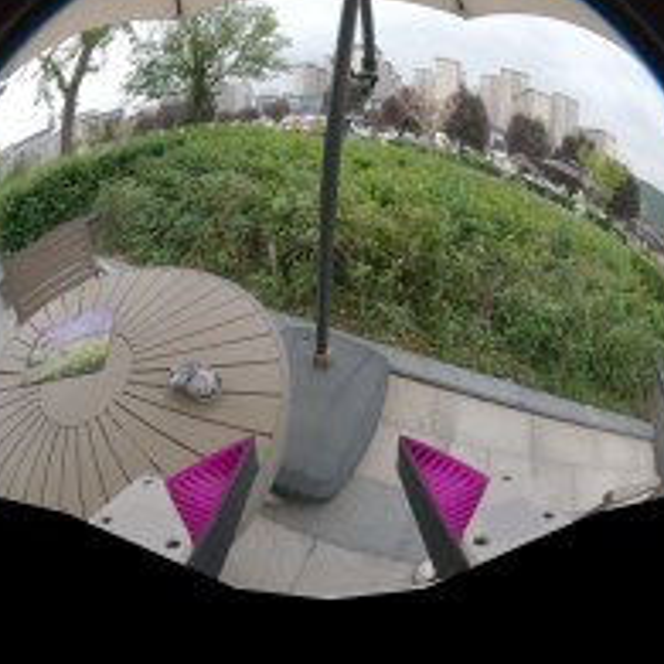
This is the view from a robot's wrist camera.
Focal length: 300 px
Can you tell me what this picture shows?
It shows an outdoor patio with a slatted table, a chair and an umbrella stand beside a green hedge, with trees and tall buildings beyond and two gripper fingers with magenta inner faces in the foreground.
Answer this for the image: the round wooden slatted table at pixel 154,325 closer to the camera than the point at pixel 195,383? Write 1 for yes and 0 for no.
0
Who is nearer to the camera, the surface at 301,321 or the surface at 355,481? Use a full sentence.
Between the surface at 301,321 and the surface at 355,481, the one closer to the camera is the surface at 355,481.
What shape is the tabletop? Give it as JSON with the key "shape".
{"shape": "round"}
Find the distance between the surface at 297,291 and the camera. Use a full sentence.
In this image, the depth of the surface at 297,291 is roughly 6.2 ft.
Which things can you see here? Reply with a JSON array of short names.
["table", "chair", "colourful printed sheet", "small greyish object", "umbrella pole", "umbrella base", "hedge", "trees", "tall buildings", "paving", "gripper fingers"]
